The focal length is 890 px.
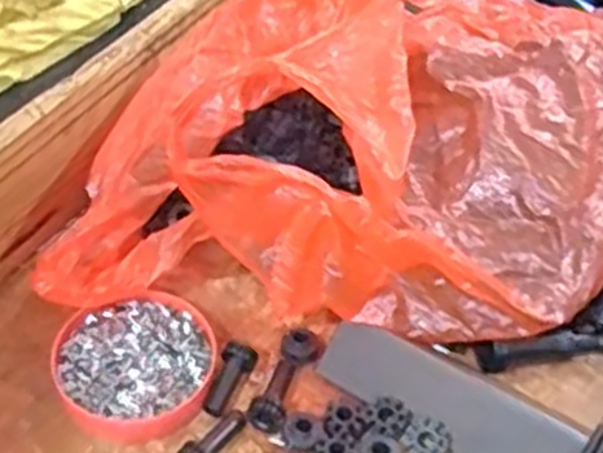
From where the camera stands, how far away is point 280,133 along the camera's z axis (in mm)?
525

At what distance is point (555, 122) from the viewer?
0.477 meters

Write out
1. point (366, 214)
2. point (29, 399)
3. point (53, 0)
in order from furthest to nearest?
point (53, 0) > point (29, 399) > point (366, 214)

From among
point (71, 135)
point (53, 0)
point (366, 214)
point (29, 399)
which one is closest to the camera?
point (366, 214)

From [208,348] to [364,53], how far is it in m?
0.168

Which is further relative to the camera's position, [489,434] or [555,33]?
[555,33]

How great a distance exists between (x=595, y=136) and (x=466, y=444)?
0.175 metres

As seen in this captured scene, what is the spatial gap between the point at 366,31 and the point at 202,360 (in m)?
0.185

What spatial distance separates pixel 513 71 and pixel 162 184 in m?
0.198

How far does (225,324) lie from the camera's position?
18.88 inches

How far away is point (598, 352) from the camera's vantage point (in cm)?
47.6

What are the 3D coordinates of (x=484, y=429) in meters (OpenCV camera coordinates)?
(0.084, 0.094, 0.424)

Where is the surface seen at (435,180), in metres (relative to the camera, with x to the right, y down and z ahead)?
(0.069, -0.024, 0.476)

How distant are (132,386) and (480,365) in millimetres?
176

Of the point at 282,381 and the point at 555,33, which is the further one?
the point at 555,33

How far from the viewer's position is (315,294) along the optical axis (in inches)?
17.24

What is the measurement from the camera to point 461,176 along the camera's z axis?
47.2 cm

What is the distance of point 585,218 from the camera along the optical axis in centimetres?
46.1

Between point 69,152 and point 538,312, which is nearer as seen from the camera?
point 538,312

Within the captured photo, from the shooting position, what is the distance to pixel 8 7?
187.4 centimetres

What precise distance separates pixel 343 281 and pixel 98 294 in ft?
0.408

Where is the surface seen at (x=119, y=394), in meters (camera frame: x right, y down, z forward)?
(-0.091, 0.084, 0.440)

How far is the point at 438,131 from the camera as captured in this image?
0.485 meters
